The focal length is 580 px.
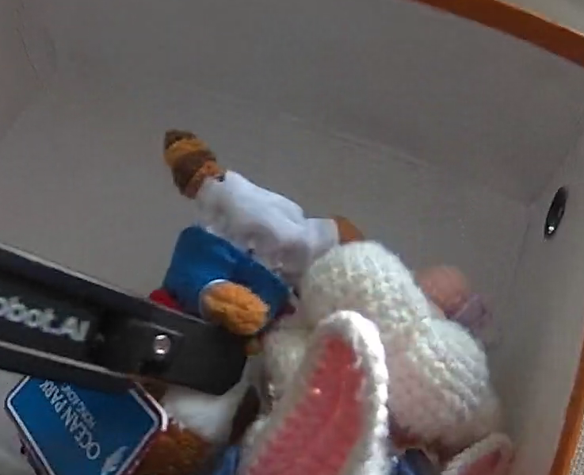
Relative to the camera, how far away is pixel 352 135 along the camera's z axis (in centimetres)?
27.0

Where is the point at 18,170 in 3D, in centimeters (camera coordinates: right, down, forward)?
(-14.2, -3.9, 28.4)

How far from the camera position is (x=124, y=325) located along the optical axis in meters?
0.145

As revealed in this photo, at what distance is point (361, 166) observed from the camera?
10.40 inches

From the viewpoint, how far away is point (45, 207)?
27.1cm

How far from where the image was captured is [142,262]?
253mm

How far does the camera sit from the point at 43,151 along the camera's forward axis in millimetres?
287

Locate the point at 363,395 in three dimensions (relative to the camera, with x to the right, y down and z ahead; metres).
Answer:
(0.014, 0.032, 0.116)

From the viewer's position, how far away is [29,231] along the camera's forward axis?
26.7cm

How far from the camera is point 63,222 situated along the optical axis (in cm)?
26.6

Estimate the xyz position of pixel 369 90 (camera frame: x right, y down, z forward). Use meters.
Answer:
(0.032, -0.063, 0.245)

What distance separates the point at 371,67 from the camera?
0.235 metres

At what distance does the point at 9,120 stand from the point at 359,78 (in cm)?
18.8
